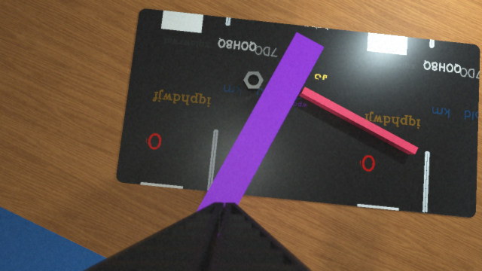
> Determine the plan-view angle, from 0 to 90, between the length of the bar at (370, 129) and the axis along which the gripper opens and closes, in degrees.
Approximately 27°.
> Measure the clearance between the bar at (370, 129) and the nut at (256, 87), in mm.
Approximately 59 mm.
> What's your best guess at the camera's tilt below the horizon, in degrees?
Approximately 85°.
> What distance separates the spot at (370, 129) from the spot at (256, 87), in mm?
Approximately 177 mm.
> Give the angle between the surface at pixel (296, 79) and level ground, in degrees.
Approximately 0°.
